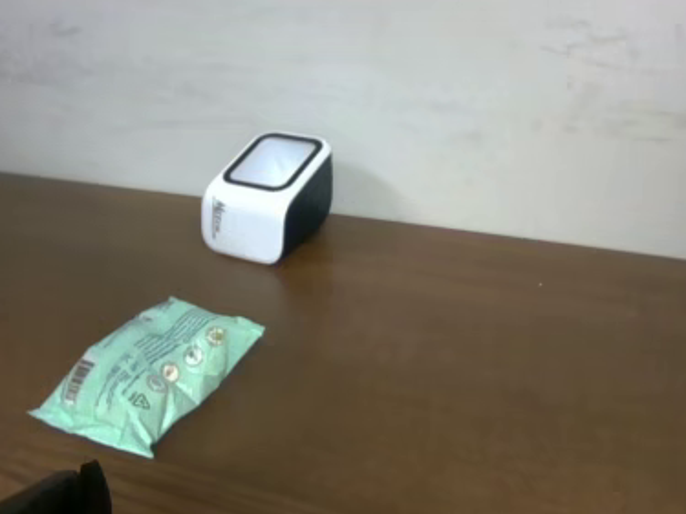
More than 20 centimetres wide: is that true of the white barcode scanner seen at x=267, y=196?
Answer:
no
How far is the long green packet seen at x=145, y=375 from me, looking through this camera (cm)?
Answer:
33.5
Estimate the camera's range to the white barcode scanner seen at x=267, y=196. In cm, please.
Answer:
52.6
